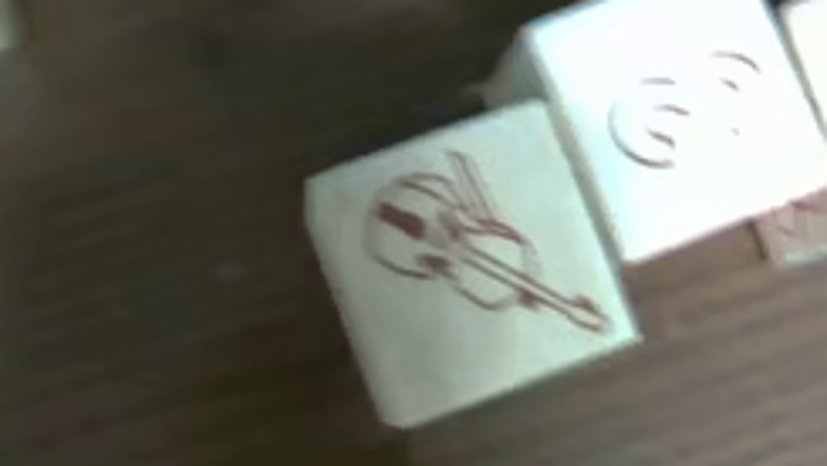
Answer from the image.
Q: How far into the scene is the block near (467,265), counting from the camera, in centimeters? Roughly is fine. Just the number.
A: 12
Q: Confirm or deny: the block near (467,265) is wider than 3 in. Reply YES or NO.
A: NO
